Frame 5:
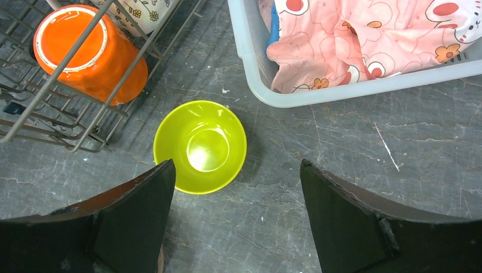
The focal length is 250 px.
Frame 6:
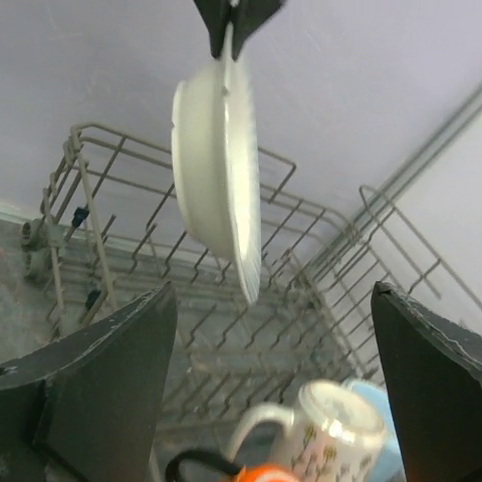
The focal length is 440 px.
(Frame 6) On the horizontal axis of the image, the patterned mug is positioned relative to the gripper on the right.
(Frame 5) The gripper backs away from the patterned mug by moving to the right.
